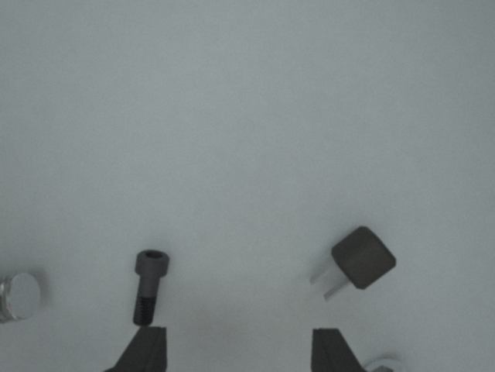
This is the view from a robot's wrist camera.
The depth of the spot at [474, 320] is 0.21 metres.
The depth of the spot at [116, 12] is 0.19 metres.
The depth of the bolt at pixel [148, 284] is 0.20 metres.
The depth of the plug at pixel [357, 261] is 0.18 metres.
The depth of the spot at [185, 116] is 0.20 metres.
